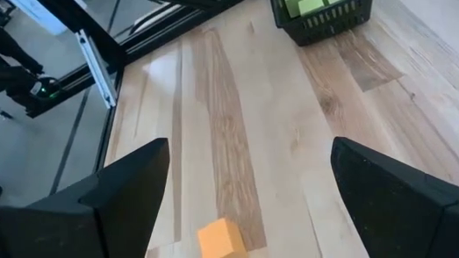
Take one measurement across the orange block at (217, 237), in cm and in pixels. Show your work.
Real span ~ 3.9 cm
Endpoints: (197, 237), (241, 237)
Apparent span = 241 - 197 = 44 px
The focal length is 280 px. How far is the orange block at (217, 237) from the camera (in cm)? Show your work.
Depth = focal length * real span / apparent span = 280 * 3.9 / 44 = 24.8 cm
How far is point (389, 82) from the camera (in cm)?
27.8
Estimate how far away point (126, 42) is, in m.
0.60
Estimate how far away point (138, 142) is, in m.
0.42
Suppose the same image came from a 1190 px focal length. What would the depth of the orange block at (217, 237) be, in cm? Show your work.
Depth = focal length * real span / apparent span = 1190 * 3.9 / 44 = 105.5 cm
